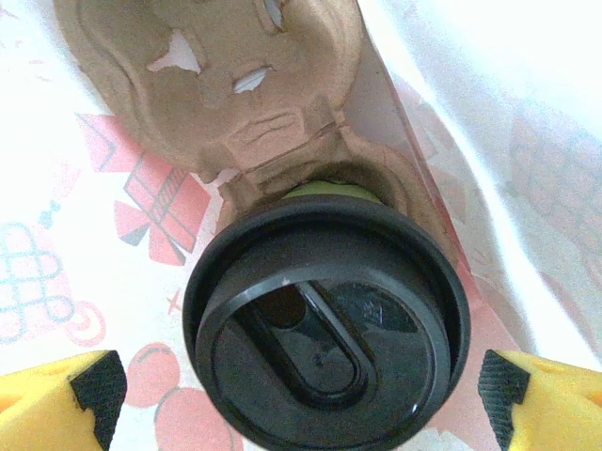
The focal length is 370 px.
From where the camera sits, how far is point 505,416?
0.08m

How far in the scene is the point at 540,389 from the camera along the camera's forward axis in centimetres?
7.2

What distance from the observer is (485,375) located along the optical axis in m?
0.09

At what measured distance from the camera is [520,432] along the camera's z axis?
0.256 ft

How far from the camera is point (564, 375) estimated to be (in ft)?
0.25

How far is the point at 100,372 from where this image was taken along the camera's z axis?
84 millimetres
